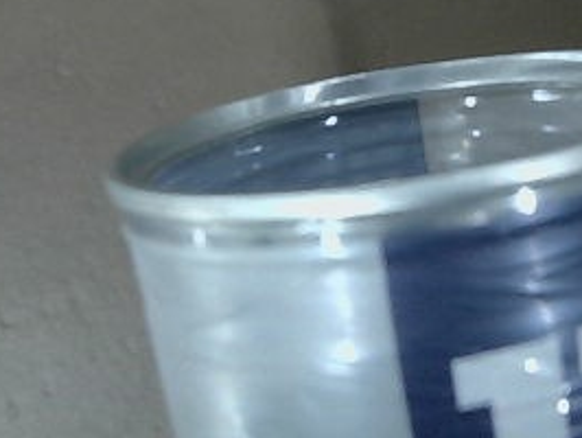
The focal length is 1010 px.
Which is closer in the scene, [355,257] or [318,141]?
[355,257]

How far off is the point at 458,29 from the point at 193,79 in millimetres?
50

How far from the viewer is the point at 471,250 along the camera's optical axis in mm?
107

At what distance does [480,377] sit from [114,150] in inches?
4.06

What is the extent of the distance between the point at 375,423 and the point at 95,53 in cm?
10.3

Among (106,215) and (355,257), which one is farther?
(106,215)

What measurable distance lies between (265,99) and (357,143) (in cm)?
2.3

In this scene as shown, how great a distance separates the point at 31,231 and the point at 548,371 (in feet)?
0.384

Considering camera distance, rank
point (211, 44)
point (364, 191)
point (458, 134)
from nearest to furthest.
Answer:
1. point (364, 191)
2. point (458, 134)
3. point (211, 44)

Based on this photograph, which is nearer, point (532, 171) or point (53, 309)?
point (532, 171)

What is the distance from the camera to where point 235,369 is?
0.120m

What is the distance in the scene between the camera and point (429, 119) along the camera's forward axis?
0.168 m

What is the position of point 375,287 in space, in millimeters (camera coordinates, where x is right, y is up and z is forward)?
(9, -7, 108)

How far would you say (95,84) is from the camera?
0.190 m

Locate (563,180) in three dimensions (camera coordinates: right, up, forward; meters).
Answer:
(0.030, 0.004, 0.109)

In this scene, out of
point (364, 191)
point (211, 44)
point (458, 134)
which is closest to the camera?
point (364, 191)

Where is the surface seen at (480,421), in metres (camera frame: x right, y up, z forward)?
(0.021, -0.022, 0.110)

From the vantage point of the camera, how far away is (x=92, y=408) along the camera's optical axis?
20.4cm

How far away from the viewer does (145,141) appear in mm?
176

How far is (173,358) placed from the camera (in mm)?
128

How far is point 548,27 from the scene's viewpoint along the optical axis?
0.182m

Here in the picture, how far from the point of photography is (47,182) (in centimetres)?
19.5

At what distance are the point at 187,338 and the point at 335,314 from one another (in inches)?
0.86
